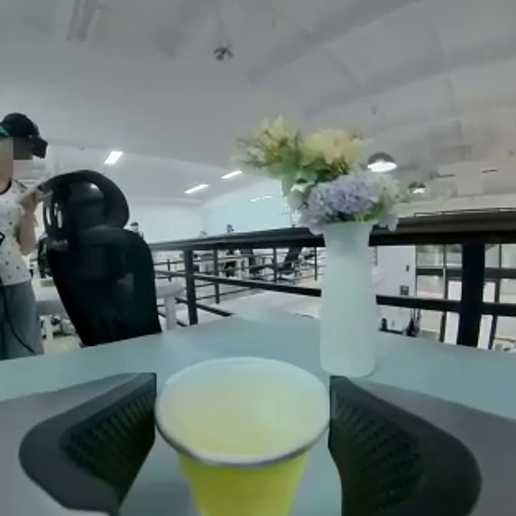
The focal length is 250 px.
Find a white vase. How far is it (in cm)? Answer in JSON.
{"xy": [347, 307], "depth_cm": 36.3}
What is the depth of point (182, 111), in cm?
294.1
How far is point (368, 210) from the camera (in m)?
0.307
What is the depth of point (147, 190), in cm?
458.4
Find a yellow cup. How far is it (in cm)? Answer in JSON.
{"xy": [244, 421], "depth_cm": 7.8}
